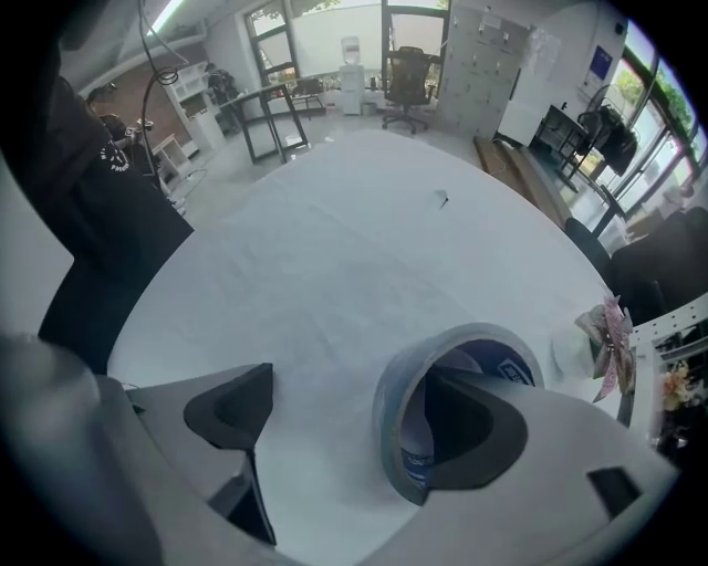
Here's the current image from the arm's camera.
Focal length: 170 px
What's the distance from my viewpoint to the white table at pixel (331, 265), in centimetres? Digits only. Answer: 15.1
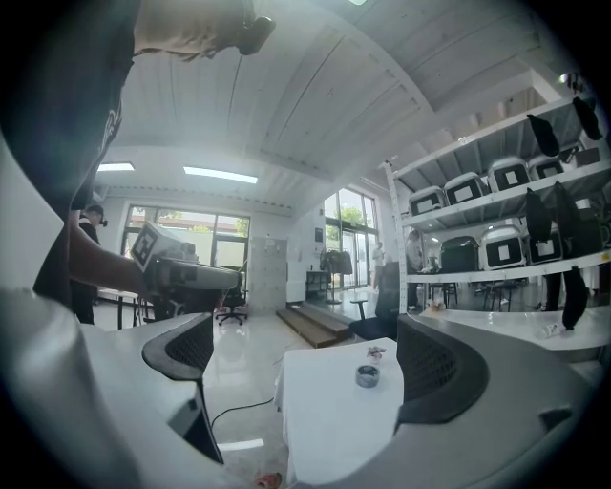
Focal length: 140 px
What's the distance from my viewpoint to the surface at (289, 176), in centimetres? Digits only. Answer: 273.6
